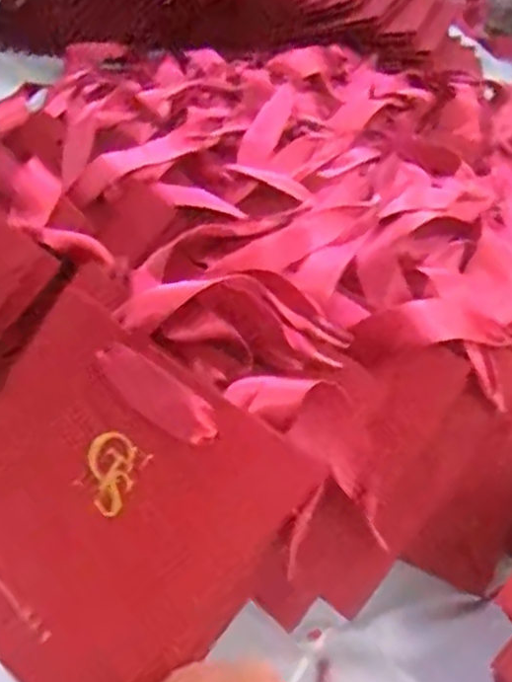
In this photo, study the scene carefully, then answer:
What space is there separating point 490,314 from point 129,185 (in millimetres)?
202

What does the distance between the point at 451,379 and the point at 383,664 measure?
12.2 cm

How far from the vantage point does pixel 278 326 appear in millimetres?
325

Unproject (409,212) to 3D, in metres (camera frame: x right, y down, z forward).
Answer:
(0.081, -0.067, 0.385)

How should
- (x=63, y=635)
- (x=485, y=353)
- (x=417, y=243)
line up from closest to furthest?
(x=63, y=635)
(x=485, y=353)
(x=417, y=243)

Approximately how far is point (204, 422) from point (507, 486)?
0.490 feet

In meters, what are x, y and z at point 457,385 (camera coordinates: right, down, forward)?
(0.088, 0.019, 0.325)

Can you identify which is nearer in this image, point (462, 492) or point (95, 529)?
point (95, 529)

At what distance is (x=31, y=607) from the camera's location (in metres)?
0.30

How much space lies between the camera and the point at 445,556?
339 millimetres

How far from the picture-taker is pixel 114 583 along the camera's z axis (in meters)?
0.30

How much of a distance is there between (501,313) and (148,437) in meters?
0.18

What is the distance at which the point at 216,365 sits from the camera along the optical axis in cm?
32.1

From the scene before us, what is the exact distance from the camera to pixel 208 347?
1.055 feet

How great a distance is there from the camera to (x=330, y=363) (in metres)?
0.33

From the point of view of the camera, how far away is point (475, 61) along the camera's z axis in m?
0.74

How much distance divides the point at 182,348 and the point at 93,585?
102 mm

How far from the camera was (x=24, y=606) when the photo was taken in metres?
0.30

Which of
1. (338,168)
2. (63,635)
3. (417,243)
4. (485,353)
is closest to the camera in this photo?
(63,635)

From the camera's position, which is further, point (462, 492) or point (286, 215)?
point (286, 215)

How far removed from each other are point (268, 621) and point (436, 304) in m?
0.15

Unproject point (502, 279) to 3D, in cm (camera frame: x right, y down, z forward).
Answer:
(12.3, -3.1, 36.9)

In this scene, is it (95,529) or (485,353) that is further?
(485,353)
